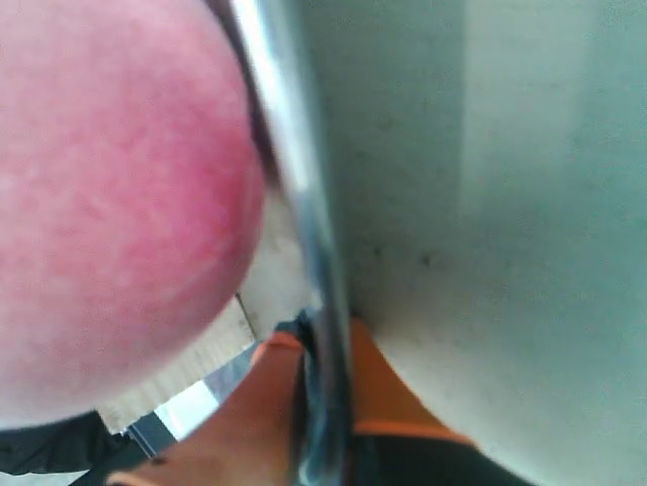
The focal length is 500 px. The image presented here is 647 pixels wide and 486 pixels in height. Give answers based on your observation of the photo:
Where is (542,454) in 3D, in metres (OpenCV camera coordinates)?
(0.045, 0.047, 0.102)

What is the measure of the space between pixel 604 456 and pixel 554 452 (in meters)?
0.010

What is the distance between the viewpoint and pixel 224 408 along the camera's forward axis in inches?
3.07

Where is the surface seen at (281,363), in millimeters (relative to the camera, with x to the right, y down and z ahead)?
(-8, 26, 92)

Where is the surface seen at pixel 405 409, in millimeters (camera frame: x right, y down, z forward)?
(13, 29, 78)

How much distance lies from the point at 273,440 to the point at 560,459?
0.064 metres

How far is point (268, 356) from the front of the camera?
9.5cm

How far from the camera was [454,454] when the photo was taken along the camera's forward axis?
6.6 cm

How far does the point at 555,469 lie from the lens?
0.101m

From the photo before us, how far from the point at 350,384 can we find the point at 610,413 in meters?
0.044

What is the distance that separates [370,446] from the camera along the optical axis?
2.68 inches

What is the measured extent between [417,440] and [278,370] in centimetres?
3.0

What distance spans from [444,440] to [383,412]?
0.011 meters

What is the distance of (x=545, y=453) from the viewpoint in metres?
0.101

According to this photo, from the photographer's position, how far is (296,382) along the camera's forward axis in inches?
3.48

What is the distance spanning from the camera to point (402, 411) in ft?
0.256

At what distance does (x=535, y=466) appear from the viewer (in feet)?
0.346
